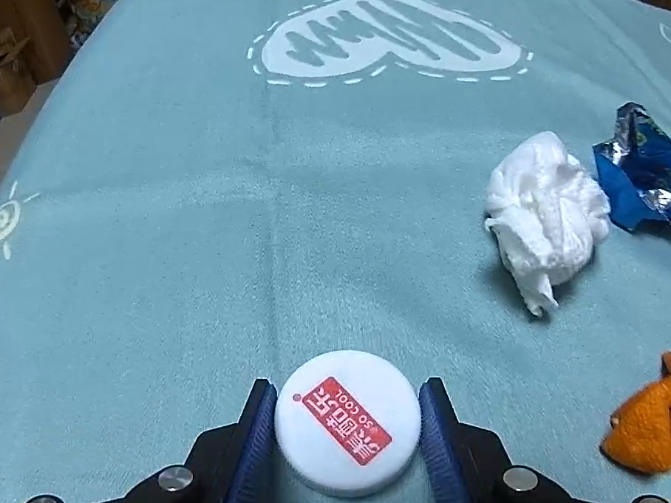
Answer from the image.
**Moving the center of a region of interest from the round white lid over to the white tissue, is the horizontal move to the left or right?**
right

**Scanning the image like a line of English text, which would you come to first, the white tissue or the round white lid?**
the round white lid

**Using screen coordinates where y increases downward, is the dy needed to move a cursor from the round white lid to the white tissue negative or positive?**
negative

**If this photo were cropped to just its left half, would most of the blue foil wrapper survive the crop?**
no

